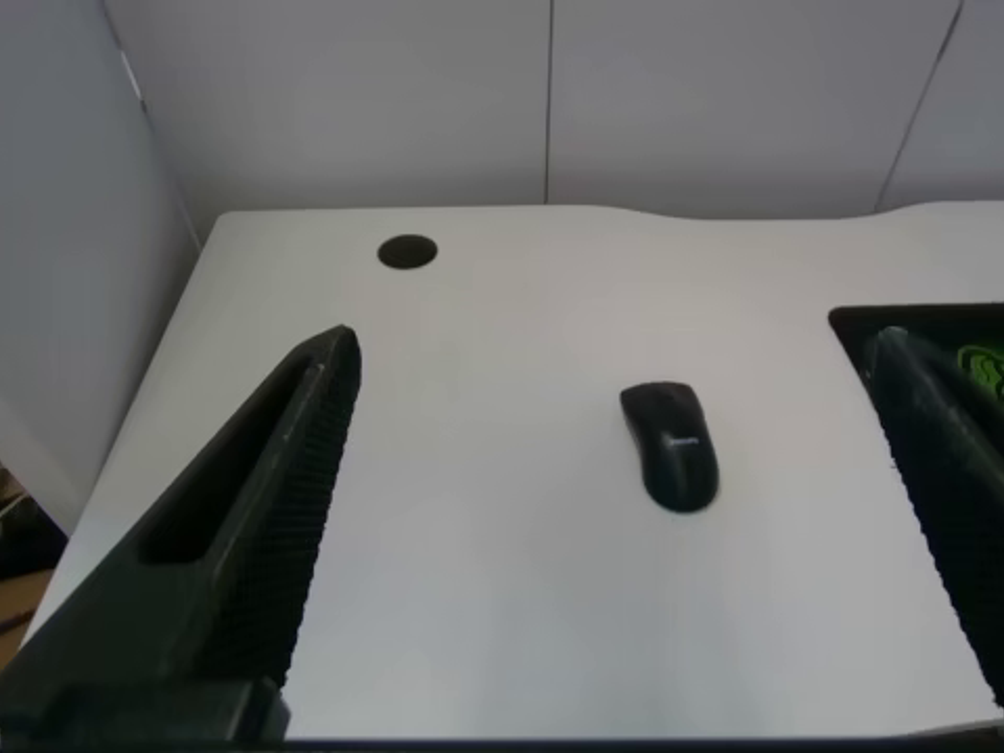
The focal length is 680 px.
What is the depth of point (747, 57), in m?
0.682
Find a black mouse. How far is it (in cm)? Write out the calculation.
Location: (664, 411)
Endpoints: (654, 382), (692, 511)
Size in the image = sqrt((692 - 654)**2 + (511 - 382)**2) = 134 px
Actual size ~ 10.2 cm
Depth = focal length * actual size / size in the image = 680 * 10.2 / 134 = 51.8 cm
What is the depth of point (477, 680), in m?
0.388
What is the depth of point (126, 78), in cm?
60.9
